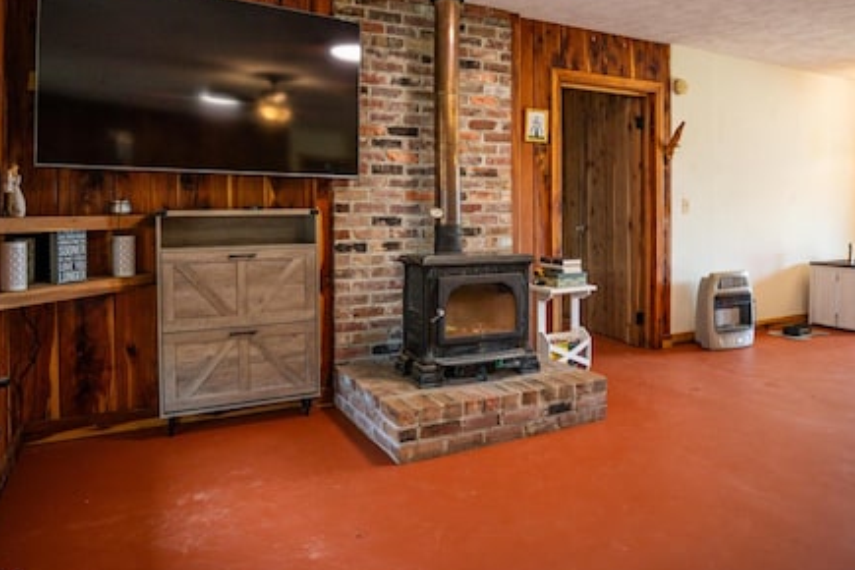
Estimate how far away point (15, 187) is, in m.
2.566
